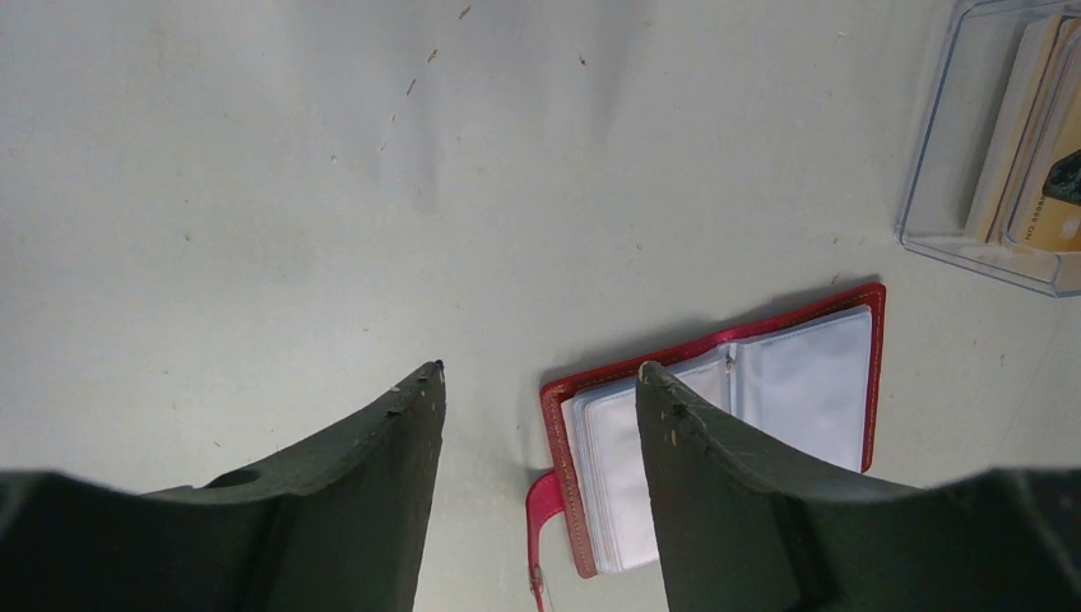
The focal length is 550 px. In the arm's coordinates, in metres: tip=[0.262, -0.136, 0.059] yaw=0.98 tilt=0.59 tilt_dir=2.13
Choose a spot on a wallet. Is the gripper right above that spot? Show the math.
Wallet: pixel (785, 370)
Spot straight below the gripper: (501, 312)
Gap right in the image ≈ 0.120 m
Gap up in the image ≈ -0.035 m
Image right, in the arm's axes = (cos(yaw), sin(yaw)) = (cos(0.98), sin(0.98)) = (0.557, 0.830)
Image up, in the arm's axes = (-sin(yaw), cos(yaw)) = (-0.830, 0.557)
Move = gap right × image right + gap up × image up = 0.120 × (0.557, 0.830) + (-0.035) × (-0.830, 0.557) = (0.096, 0.080) m
New position = tip + move = (0.262, -0.136) + (0.096, 0.080) = (0.358, -0.056) m
Distance to move = √(0.096² + 0.080²) = 0.125 m
Lined up (within 0.02 m)? 0.125 ≥ 0.02, so no
